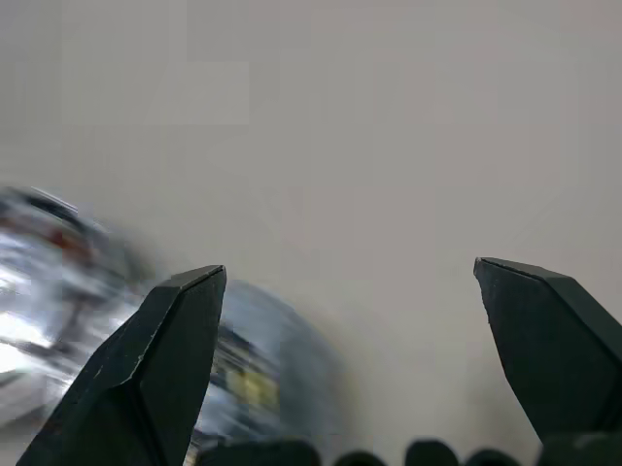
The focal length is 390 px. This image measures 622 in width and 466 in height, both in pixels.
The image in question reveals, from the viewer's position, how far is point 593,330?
6.4cm

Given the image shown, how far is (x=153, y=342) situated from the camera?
63 mm

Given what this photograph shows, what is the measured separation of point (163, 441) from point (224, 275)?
46mm

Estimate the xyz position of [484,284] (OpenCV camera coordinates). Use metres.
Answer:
(0.046, 0.013, 0.099)

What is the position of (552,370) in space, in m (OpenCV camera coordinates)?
(0.046, 0.026, 0.072)

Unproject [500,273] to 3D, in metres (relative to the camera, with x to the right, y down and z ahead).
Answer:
(0.046, 0.009, 0.092)

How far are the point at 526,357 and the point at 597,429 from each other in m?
0.018

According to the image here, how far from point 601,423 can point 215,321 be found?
0.260 feet

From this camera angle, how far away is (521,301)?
0.082 meters

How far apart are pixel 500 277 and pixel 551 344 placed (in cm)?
2.2

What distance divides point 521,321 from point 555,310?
1.1 cm

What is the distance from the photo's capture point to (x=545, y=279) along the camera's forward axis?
0.076m

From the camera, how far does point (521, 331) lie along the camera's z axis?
0.081 meters

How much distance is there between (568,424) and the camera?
0.068m

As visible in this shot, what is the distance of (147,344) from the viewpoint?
0.206 feet

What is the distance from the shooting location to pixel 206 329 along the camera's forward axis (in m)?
0.087

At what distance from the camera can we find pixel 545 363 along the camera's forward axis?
0.073 metres
